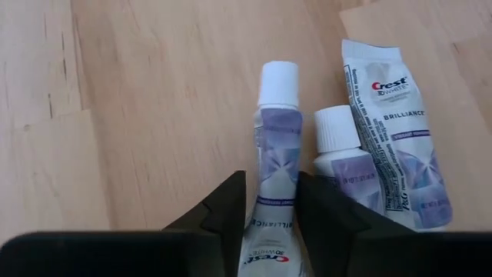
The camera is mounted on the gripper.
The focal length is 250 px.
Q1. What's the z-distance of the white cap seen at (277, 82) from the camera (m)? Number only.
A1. 0.094

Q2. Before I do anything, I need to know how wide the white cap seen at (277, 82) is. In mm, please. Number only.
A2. 15

